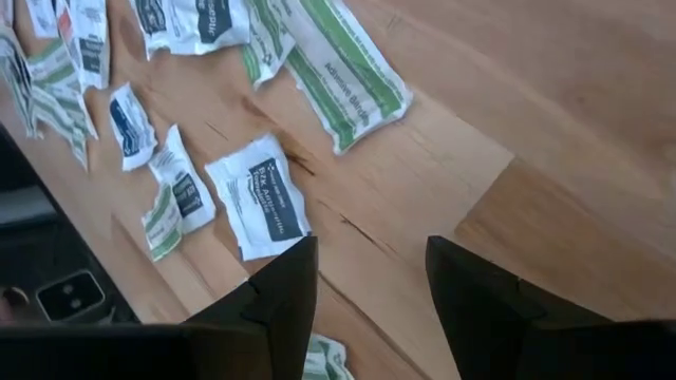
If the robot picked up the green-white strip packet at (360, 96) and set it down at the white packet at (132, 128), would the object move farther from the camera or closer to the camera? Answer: farther
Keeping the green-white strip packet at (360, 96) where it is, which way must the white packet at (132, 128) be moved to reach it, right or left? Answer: right
